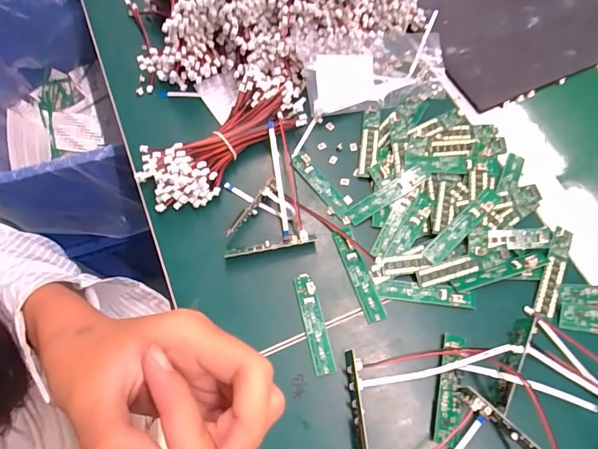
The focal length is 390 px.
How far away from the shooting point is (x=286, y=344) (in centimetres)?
32.7

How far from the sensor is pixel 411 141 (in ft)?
1.26

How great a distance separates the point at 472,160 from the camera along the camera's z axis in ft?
1.23

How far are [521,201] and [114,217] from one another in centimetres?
62.3

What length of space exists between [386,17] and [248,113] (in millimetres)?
195

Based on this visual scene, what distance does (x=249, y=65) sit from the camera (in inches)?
15.90

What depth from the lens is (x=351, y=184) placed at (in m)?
0.39

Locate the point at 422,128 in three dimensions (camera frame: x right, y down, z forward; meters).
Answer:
(0.126, -0.098, 0.395)

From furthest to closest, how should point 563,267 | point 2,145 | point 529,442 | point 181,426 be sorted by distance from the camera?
point 2,145 > point 563,267 > point 529,442 > point 181,426

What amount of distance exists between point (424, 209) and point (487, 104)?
0.16m

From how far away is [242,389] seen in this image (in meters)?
0.15

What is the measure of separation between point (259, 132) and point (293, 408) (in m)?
0.25

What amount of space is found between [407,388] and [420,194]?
17.2 centimetres

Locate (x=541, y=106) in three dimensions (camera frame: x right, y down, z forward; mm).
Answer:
(267, -130, 426)

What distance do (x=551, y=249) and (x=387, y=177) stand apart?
16.0cm

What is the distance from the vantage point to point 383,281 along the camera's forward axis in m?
0.34

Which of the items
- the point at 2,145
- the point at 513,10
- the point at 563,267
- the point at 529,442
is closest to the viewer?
the point at 529,442

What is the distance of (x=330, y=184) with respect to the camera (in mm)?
384

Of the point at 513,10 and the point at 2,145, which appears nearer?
the point at 513,10

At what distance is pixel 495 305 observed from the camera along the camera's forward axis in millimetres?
336

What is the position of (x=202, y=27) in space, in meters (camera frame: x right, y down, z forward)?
(-0.099, -0.200, 0.394)

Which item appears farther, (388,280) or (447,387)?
(388,280)
